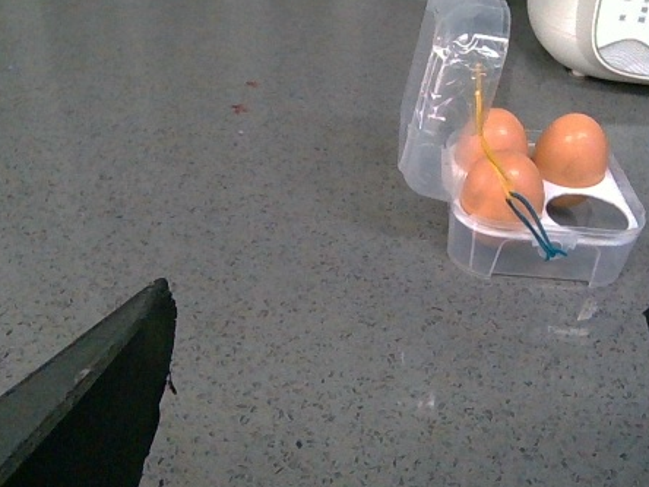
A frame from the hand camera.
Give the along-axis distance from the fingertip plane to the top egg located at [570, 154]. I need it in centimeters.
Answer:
About 21.0 centimetres
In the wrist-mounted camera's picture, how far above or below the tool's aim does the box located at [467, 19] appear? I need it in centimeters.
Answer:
Up 0.2 centimetres
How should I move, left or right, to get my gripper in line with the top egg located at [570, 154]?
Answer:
Right
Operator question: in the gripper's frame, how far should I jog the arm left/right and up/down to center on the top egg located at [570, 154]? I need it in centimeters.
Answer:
Right 10.9 centimetres, then down 8.1 centimetres
